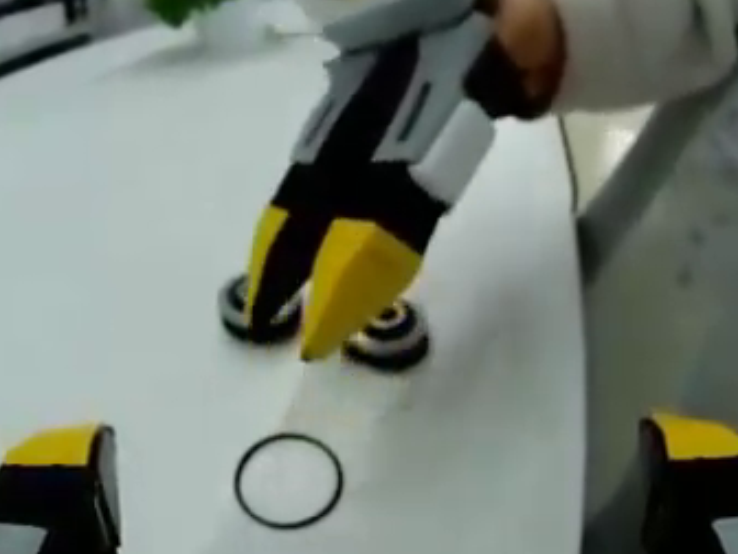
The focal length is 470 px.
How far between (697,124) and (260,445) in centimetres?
31.8

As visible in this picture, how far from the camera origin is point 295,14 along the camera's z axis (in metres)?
1.22

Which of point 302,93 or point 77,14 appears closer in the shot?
point 302,93

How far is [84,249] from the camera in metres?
0.29

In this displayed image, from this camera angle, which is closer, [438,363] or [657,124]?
[438,363]

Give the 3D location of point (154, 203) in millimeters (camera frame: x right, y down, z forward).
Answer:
(-169, -54, 338)

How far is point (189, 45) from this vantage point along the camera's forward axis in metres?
0.88

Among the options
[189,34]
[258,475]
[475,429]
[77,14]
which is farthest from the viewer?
[77,14]

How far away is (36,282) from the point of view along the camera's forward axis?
0.26 metres

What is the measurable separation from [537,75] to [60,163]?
450 mm

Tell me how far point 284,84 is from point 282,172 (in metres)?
0.29

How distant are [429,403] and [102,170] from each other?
0.37m

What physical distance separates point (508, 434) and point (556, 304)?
9.7 centimetres

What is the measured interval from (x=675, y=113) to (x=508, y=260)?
16.5cm

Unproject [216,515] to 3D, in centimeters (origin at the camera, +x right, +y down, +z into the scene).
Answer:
(-5.8, 9.4, 15.8)

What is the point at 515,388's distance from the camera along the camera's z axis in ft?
0.70

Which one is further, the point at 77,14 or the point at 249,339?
the point at 77,14

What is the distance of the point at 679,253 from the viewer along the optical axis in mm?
246

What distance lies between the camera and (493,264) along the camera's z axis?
11.31 inches

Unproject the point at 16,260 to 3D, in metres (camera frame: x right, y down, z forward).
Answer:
(-0.257, -0.002, 0.272)

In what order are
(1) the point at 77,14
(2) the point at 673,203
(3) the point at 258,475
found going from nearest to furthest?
(3) the point at 258,475 → (2) the point at 673,203 → (1) the point at 77,14

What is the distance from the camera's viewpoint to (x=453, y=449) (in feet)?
0.61

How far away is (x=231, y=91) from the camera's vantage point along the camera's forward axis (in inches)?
22.61
